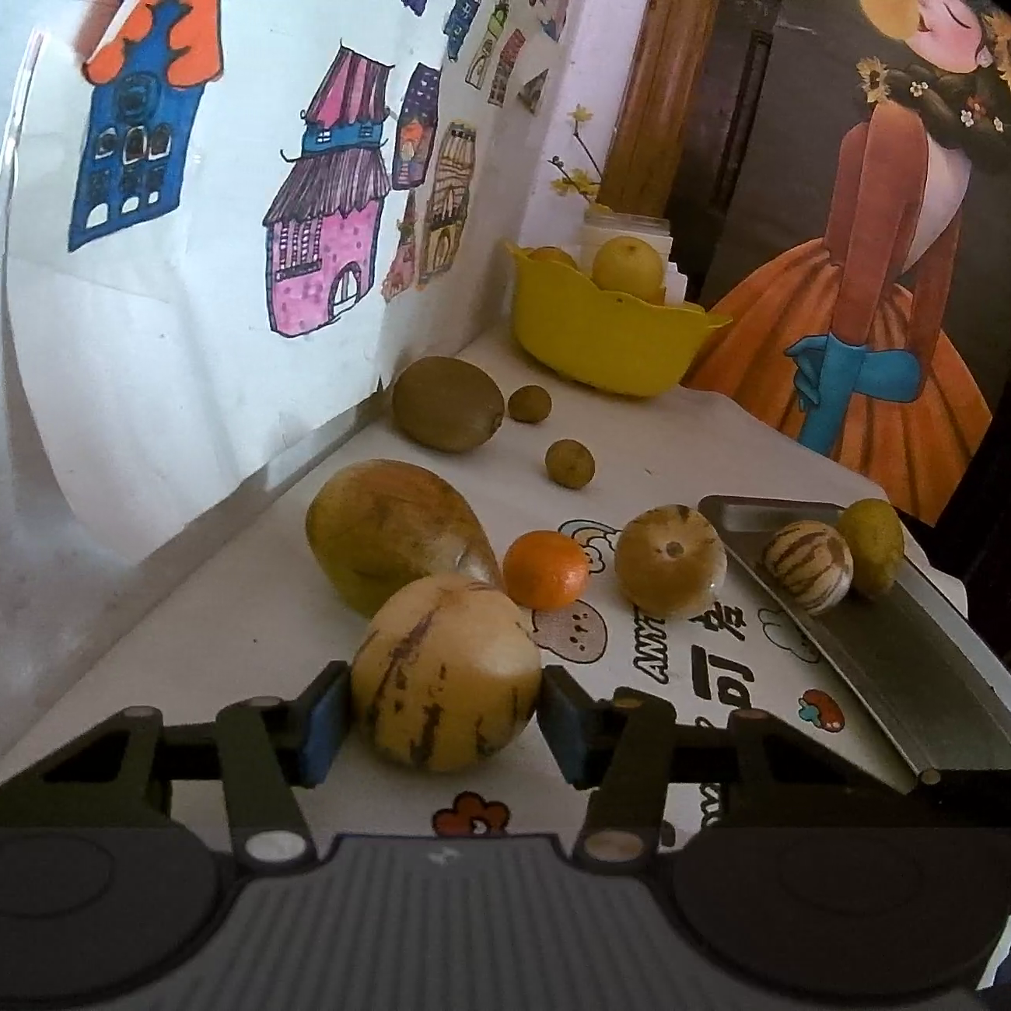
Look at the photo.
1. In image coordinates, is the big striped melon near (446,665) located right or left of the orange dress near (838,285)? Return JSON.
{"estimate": "left"}
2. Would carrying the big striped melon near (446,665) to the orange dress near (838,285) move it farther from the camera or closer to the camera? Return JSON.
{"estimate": "farther"}
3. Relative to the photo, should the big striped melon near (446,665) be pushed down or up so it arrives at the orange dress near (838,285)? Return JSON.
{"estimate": "up"}
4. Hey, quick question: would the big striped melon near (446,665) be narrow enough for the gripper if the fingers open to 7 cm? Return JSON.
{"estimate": true}
